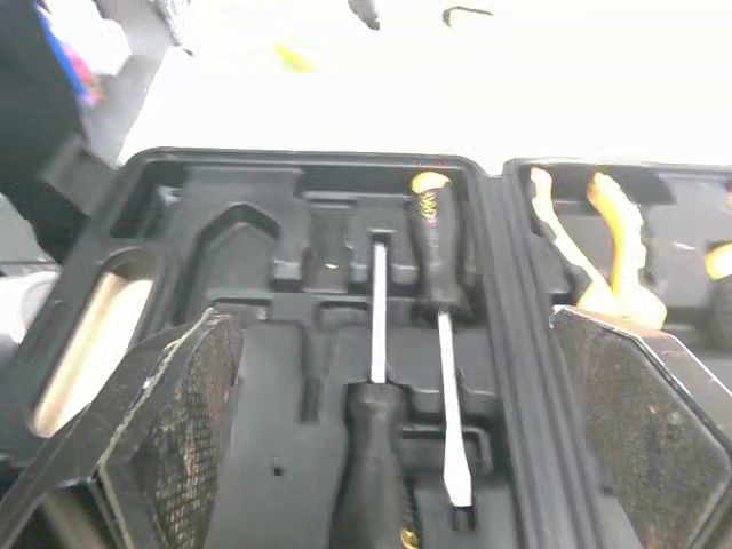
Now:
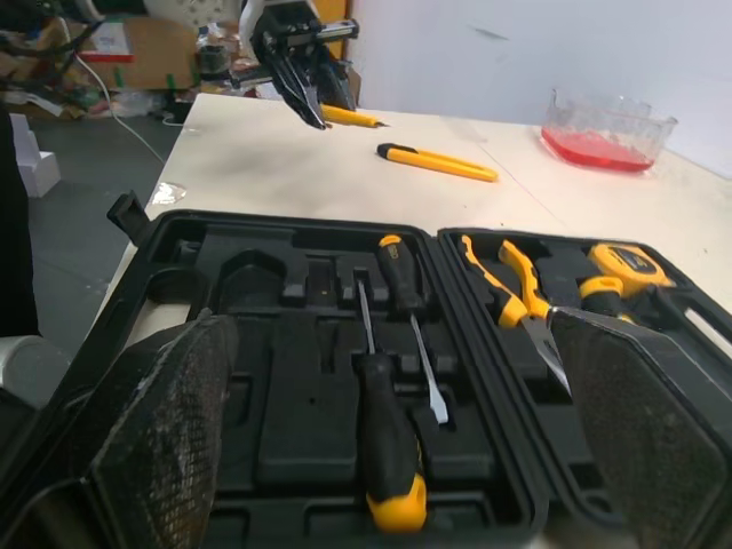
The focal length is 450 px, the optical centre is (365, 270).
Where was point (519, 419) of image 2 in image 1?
[575, 520]
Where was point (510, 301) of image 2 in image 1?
[590, 290]
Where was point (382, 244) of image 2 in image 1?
[416, 190]
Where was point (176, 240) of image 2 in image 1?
[153, 188]
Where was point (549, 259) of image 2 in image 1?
[670, 207]
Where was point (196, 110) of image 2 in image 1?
out of view
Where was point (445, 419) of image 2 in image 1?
[466, 500]
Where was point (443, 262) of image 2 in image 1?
[499, 220]
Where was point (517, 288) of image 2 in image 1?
[607, 265]
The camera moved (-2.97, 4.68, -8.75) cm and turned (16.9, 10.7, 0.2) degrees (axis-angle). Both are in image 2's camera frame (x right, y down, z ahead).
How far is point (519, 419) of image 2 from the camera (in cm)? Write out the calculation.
Same point in image 1: (575, 520)
Lens distortion: small
Corrected for the turn = (575, 520) rotated by (-16.9, -10.7, -0.2) degrees = (518, 703)
Disparity in y = 703 - 419 = 284 px
Pixels from centre = 703 - 270 = 433 px
Depth = (focal length * move down - pixels from centre * move ahead) / disparity = (450 * 4.68 - 433 * (-8.75)) / 284 = (2106 - (-3788.75)) / 284 = 5894.75 / 284 = 20.8 cm
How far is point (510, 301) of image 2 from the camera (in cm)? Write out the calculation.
Same point in image 1: (590, 290)
Lens distortion: small
Corrected for the turn = (590, 290) rotated by (-16.9, -10.7, -0.2) degrees = (502, 422)
Disparity in y = 422 - 301 = 121 px
Pixels from centre = 422 - 270 = 152 px
Depth = (focal length * move down - pixels from centre * move ahead) / disparity = (450 * 4.68 - 152 * (-8.75)) / 121 = (2106 - (-1330)) / 121 = 3436 / 121 = 28.4 cm
